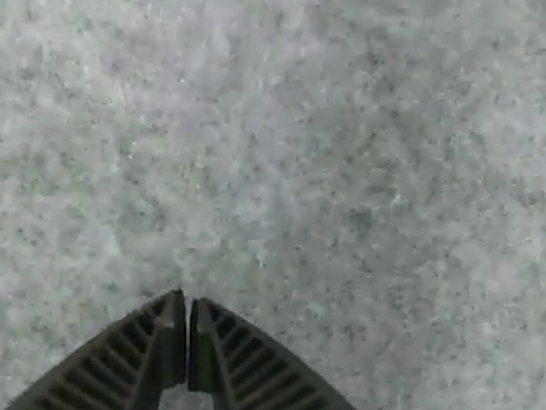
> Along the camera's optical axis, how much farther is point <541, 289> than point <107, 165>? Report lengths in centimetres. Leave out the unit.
2.5
